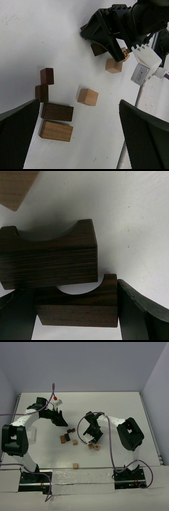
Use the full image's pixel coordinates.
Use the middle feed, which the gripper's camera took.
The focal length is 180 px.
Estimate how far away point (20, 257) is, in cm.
9.5
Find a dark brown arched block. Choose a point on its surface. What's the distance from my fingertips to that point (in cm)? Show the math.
Where the fingertips would meet: pixel (77, 281), depth ≈ 14.9 cm
Dark brown arched block: pixel (76, 308), depth ≈ 12.1 cm
Ahead = object depth - fingertip depth = 12.1 - 14.9 = -2.8 cm
Right of the fingertips ≈ 0.0 cm
Down from the fingertips ≈ 1.5 cm
Straight-line distance = √(ahead² + right² + down²) = √((-2.8)² + 0.0² + 1.5²) = 3.2 cm
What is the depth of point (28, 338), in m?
0.118
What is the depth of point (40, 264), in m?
0.099
